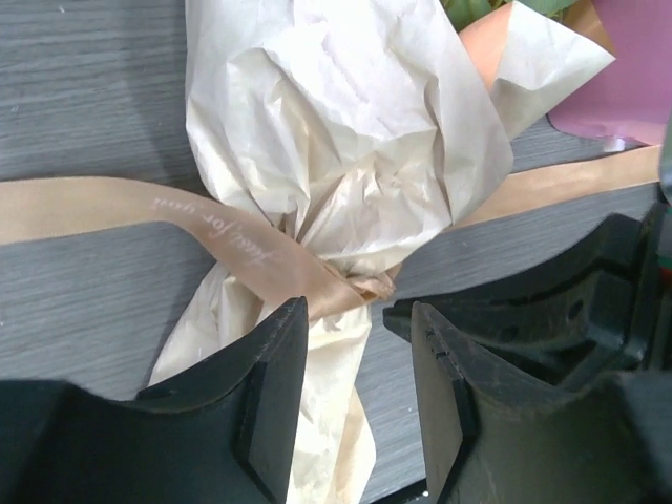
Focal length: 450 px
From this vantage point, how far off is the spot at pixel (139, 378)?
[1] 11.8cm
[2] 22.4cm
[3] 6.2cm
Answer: 2
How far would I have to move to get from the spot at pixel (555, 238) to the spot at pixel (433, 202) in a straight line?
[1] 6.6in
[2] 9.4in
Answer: 1
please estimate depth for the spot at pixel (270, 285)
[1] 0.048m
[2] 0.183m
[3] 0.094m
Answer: 2
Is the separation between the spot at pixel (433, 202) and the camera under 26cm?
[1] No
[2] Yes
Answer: 2
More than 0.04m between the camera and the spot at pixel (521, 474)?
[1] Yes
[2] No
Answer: 1
